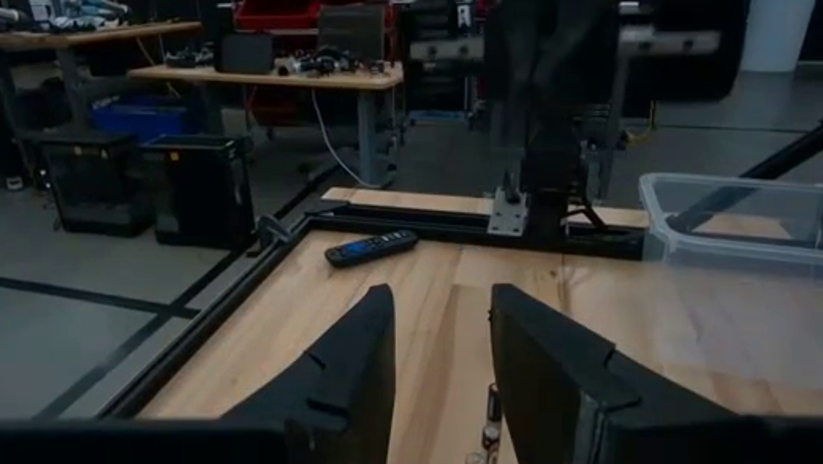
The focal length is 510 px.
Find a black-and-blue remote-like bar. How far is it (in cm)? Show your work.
Position in the image: (369, 249)
Endpoints: (326, 260), (416, 236)
Size in the image = √((416 - 326)² + (260 - 236)²) = 93 px
True size ≈ 14.0 cm
Distance = focal length · true size / size in the image = 510 · 14.0 / 93 = 76.8 cm
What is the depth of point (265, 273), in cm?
70.2
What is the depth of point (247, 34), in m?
2.910
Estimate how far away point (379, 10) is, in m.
3.153
